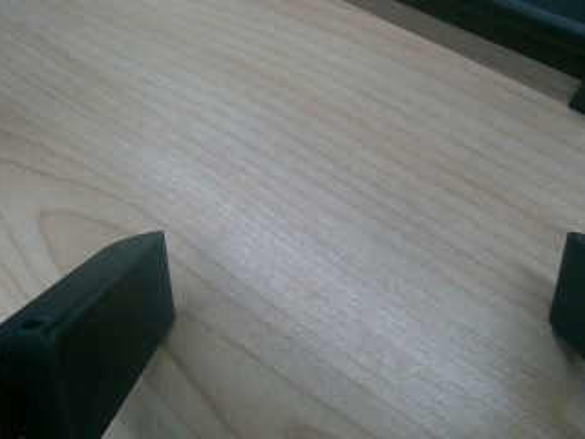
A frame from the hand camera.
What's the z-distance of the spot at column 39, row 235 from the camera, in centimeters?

around 10.7 centimeters

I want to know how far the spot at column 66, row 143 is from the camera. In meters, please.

around 0.120 meters

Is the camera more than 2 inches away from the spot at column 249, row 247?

yep

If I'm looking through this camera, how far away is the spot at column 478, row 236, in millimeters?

around 95 millimeters

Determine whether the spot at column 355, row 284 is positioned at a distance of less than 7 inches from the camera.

yep

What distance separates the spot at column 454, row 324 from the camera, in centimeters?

around 8.7 centimeters

